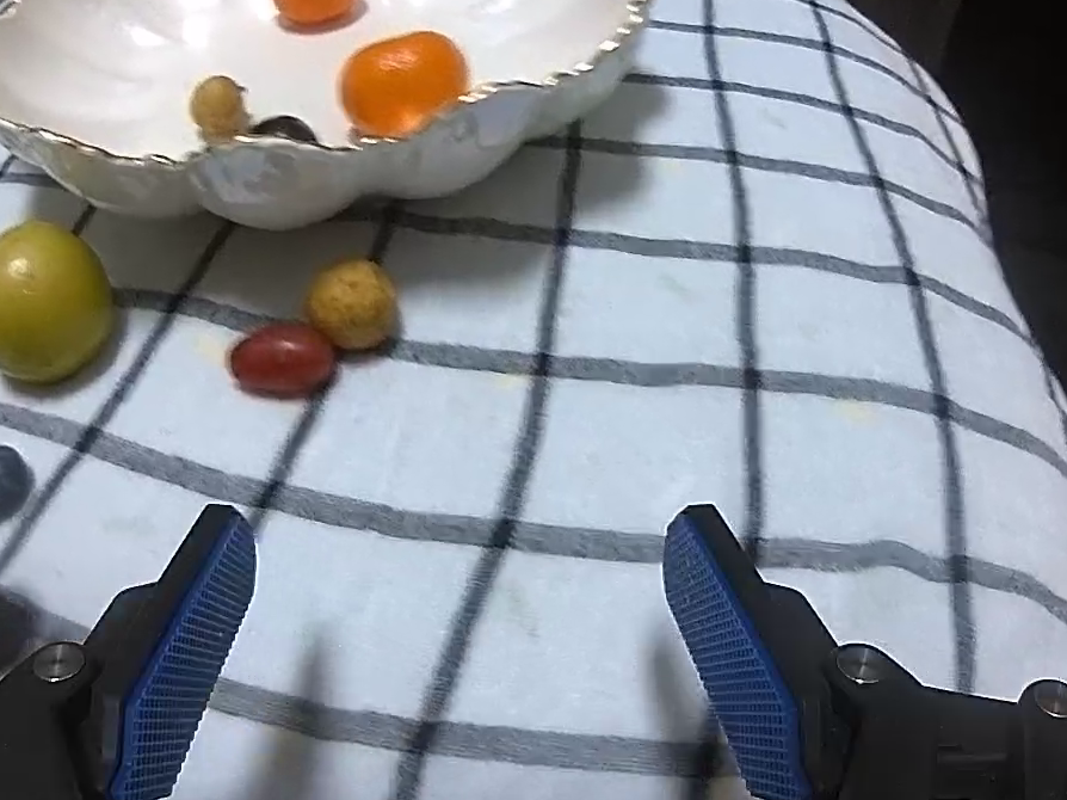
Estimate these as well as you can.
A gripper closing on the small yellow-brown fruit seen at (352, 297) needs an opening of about 26 mm.
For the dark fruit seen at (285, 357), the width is 20 mm.
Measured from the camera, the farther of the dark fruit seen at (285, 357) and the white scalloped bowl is the white scalloped bowl.
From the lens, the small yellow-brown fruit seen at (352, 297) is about 199 mm away.
